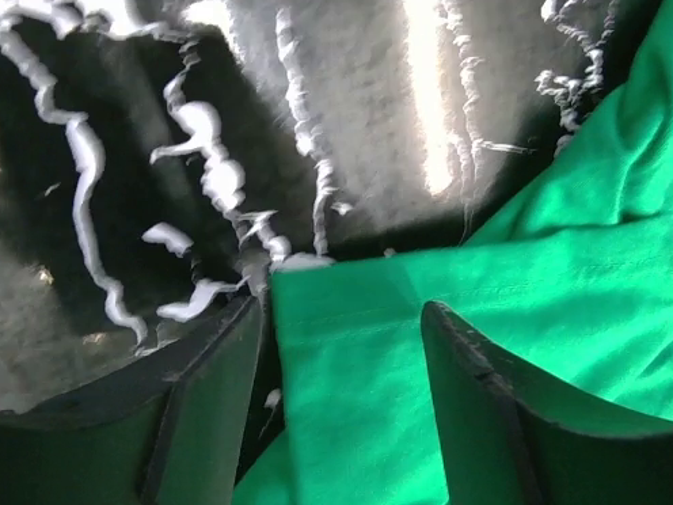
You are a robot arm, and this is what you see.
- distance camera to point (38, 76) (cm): 10.6
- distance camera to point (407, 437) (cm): 16.4
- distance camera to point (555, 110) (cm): 16.6
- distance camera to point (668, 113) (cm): 15.3
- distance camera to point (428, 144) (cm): 15.2
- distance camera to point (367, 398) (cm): 15.8
